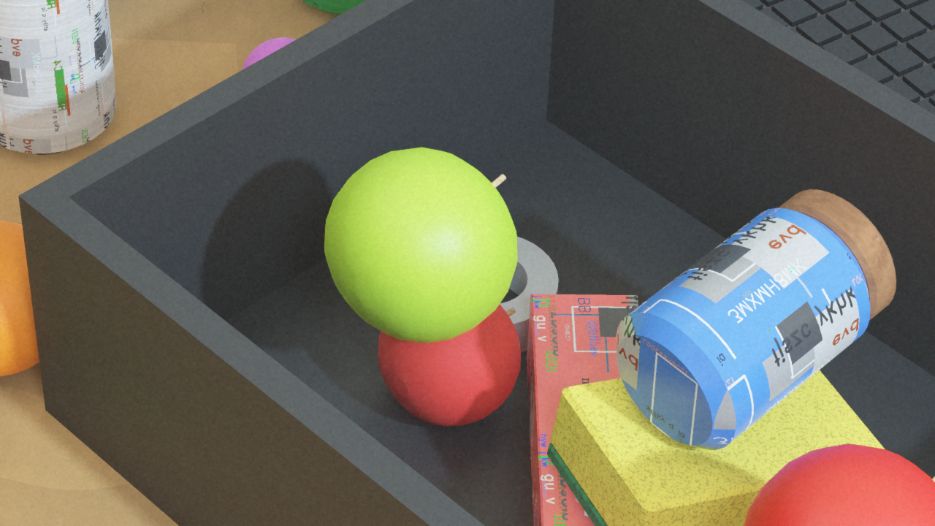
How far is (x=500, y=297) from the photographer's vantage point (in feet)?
3.152

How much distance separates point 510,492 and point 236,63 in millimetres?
305

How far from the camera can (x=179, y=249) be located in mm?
1020

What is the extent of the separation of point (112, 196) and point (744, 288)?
0.827 ft

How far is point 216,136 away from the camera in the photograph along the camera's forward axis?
0.999m

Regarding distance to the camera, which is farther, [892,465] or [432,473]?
[432,473]

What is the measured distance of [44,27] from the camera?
1094 millimetres

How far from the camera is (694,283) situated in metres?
0.908

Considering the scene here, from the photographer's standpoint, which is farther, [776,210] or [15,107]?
[15,107]

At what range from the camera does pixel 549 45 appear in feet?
3.753

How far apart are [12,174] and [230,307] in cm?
14.2

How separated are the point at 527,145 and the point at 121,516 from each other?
28.4 centimetres

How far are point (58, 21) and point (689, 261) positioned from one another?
299mm

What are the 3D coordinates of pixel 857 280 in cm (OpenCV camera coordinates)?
(14.5, 0.7, 91.9)

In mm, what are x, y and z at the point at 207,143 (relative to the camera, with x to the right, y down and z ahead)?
(-105, -48, 997)

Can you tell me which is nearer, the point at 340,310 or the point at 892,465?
the point at 892,465

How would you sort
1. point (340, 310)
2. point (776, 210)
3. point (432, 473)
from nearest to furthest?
1. point (776, 210)
2. point (432, 473)
3. point (340, 310)

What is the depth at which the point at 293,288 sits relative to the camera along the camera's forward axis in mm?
1087

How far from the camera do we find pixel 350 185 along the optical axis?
955 millimetres

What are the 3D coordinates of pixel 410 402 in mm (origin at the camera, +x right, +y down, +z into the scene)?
(-23, 56, 1006)

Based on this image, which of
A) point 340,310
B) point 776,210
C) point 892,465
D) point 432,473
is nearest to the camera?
point 892,465

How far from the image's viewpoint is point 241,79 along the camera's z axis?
1.007m

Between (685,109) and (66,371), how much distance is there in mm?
297
